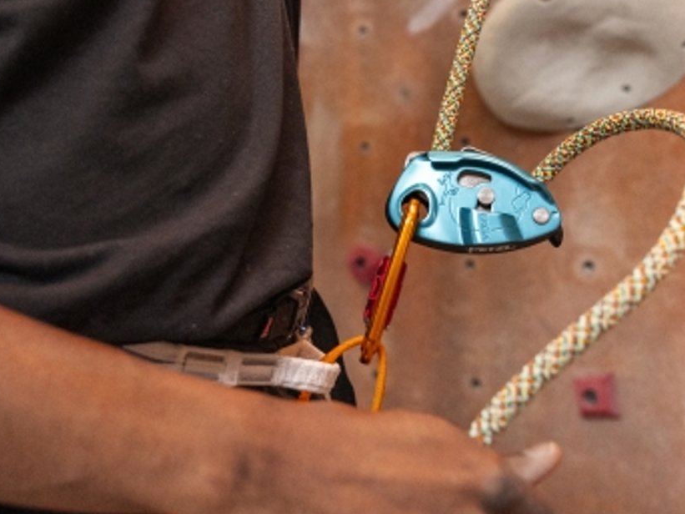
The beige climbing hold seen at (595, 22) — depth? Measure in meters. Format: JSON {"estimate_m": 1.606}
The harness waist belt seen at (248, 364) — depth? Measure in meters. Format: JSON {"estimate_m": 1.135}
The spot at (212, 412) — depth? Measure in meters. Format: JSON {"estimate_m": 0.948}
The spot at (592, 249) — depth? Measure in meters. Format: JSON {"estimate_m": 1.621}
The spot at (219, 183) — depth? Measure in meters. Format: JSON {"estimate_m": 1.106}
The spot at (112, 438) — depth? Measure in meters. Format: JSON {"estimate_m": 0.937}
